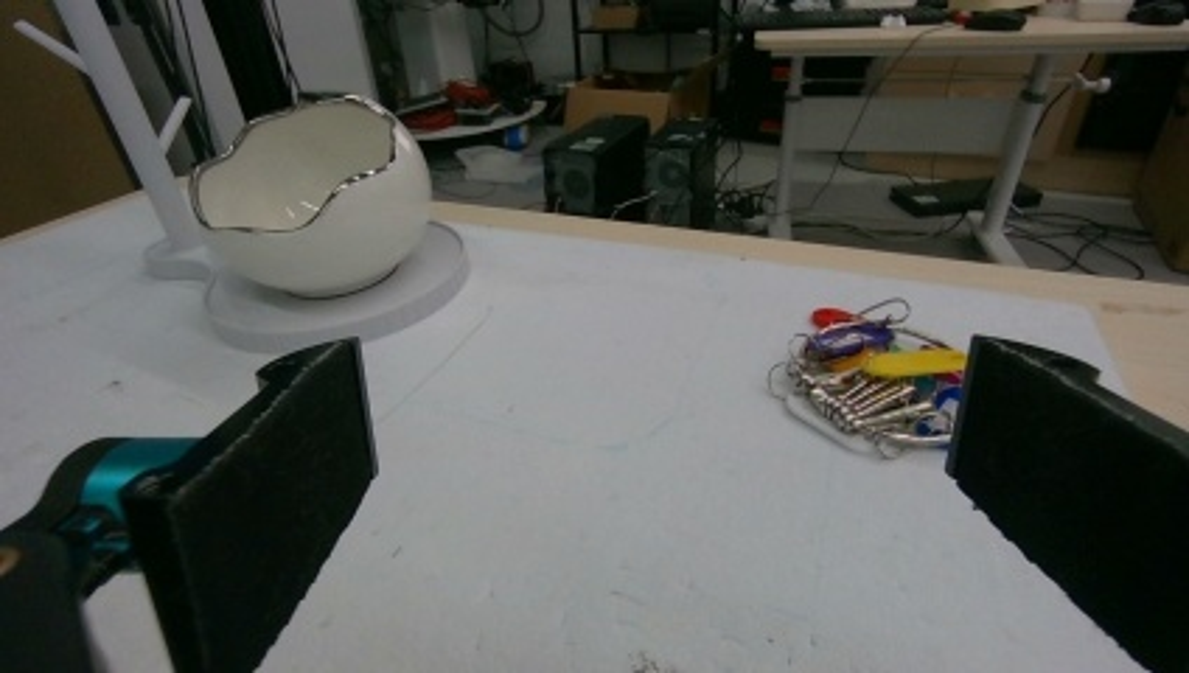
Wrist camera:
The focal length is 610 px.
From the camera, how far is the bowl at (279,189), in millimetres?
405 millimetres.

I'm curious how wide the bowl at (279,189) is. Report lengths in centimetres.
12.6 centimetres.

